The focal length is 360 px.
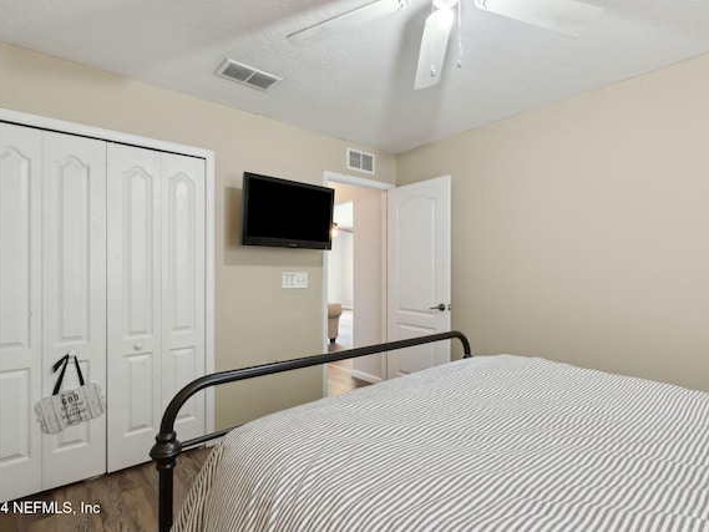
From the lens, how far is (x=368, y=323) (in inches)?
159

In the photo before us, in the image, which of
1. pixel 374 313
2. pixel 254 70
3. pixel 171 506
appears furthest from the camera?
pixel 374 313

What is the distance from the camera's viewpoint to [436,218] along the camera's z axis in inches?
123

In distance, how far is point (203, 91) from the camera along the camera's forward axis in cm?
246

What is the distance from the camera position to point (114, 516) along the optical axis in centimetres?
183

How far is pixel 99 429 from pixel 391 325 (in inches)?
92.8

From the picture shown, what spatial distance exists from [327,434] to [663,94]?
2662mm

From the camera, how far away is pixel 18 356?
1948mm

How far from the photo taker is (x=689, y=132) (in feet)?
6.62

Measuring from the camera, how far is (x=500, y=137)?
9.42ft

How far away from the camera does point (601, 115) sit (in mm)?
2341

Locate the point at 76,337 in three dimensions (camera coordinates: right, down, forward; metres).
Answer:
(-1.60, 0.41, 2.11)

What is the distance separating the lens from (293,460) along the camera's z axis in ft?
2.91

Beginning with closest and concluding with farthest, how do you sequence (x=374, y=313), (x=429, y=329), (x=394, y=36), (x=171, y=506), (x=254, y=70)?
(x=171, y=506) < (x=394, y=36) < (x=254, y=70) < (x=429, y=329) < (x=374, y=313)

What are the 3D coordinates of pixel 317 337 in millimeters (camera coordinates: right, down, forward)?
(-320, 615, 3122)

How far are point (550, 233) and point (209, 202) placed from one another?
2454 mm

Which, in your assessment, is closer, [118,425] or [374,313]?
[118,425]

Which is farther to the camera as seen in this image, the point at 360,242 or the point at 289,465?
the point at 360,242

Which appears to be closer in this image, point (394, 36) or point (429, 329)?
point (394, 36)

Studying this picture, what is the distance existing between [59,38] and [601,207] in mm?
3289

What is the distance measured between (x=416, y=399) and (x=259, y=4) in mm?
1826

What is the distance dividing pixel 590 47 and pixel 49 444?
368 cm

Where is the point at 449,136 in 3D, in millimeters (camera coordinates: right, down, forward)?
(854, -1165, 3222)
